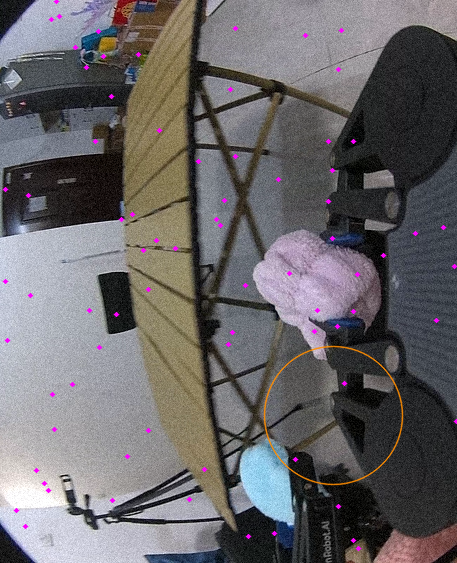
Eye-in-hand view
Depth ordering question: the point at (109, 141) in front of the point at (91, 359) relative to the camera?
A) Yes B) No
B) No
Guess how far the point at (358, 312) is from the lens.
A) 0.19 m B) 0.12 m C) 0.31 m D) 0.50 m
B) 0.12 m
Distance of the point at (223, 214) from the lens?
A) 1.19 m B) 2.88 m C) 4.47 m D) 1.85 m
A) 1.19 m
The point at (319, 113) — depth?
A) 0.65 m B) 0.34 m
A) 0.65 m
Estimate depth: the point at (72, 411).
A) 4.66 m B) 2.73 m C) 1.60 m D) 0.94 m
C) 1.60 m
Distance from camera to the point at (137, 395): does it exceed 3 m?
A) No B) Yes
A) No
